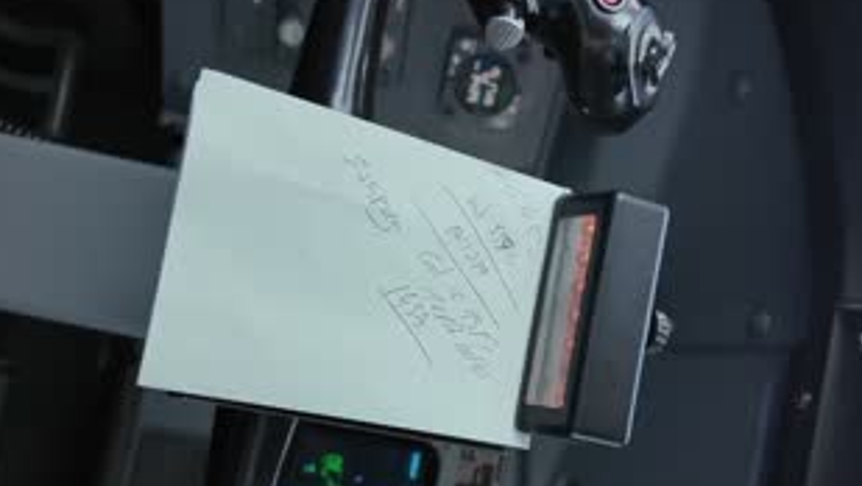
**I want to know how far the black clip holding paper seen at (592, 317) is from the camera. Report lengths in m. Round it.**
Around 0.86 m.

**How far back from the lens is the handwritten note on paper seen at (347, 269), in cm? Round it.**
It's 84 cm away.

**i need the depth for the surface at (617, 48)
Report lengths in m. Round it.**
I'd estimate 0.92 m.

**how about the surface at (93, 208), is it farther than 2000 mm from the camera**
no

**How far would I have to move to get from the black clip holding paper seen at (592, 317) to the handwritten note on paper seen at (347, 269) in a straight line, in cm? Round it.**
Roughly 13 cm in a straight line.

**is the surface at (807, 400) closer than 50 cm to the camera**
no

